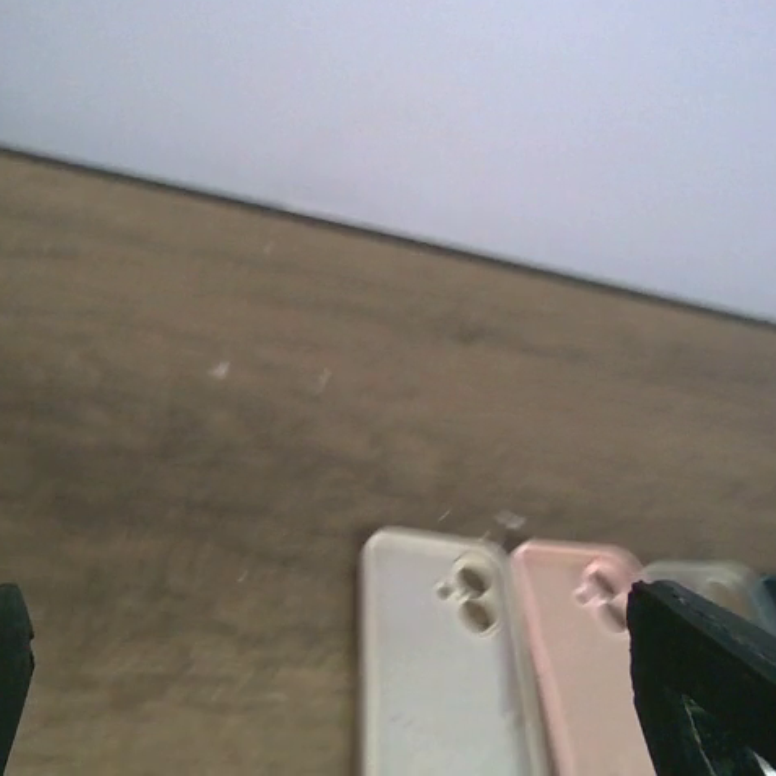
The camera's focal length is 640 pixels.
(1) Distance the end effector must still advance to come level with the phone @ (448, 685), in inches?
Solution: 5.1 inches
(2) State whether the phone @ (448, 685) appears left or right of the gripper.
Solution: right
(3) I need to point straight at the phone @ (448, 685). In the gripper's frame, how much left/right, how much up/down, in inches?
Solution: right by 2.2 inches; down by 6.6 inches
